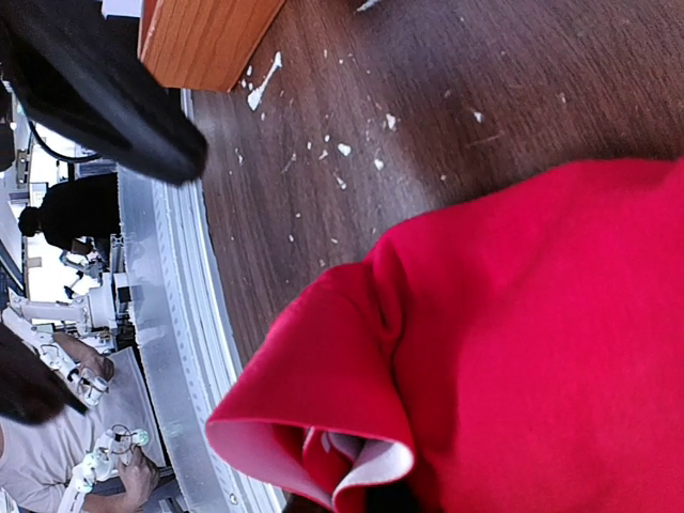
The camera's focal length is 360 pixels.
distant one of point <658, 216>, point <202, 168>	Point <202, 168>.
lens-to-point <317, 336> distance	2.6 inches.
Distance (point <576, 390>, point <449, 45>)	3.0 inches.
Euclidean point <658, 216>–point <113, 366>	43.2 inches.
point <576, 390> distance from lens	1.7 inches.
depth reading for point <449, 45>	2.9 inches.
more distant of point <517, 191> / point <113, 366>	Point <113, 366>.
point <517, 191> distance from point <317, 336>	1.8 inches.
